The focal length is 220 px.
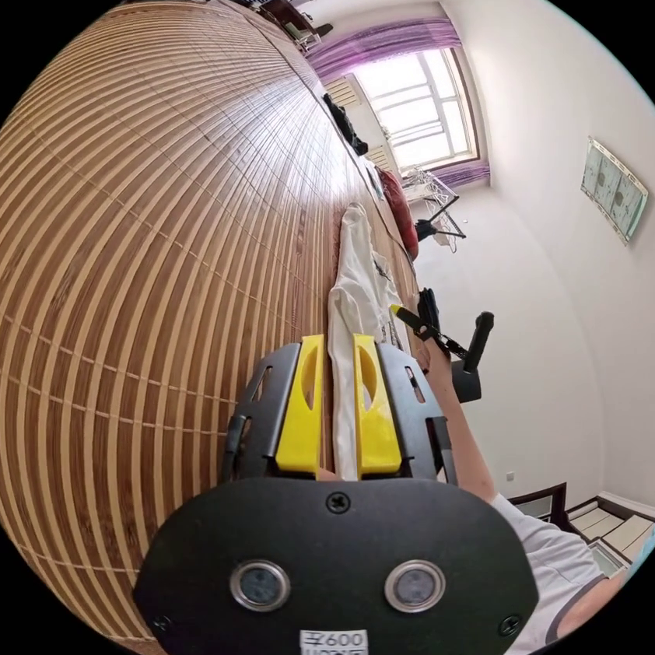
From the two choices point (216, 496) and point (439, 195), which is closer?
point (216, 496)

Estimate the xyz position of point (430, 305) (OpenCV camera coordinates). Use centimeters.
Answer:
(58.6, -13.1, 116.9)

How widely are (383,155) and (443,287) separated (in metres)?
2.781

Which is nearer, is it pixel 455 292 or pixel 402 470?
pixel 402 470

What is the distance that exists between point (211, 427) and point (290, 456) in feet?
0.257

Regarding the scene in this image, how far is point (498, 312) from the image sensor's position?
2.765 meters

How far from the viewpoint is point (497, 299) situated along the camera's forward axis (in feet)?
9.245

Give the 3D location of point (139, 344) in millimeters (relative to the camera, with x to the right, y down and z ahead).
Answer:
(-98, 8, 90)

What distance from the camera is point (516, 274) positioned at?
2.695 metres

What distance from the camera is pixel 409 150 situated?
331.6cm

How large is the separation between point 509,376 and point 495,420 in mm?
663

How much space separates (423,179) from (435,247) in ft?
4.139

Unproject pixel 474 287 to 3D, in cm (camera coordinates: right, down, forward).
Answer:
(238.1, -67.5, 307.8)

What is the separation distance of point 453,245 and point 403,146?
7.342 feet

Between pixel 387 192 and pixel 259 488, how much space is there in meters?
1.940

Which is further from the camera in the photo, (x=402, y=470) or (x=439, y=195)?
(x=439, y=195)

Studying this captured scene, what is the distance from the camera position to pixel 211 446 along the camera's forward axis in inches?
4.29

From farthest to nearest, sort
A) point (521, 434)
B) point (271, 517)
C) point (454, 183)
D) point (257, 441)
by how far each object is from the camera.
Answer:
1. point (454, 183)
2. point (521, 434)
3. point (257, 441)
4. point (271, 517)

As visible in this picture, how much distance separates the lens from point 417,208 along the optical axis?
3584mm

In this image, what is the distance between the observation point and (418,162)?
3486 millimetres

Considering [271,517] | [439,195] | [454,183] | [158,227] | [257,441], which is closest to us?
[271,517]

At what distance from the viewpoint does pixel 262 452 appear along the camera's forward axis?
6.4 cm

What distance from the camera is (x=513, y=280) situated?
8.877 feet
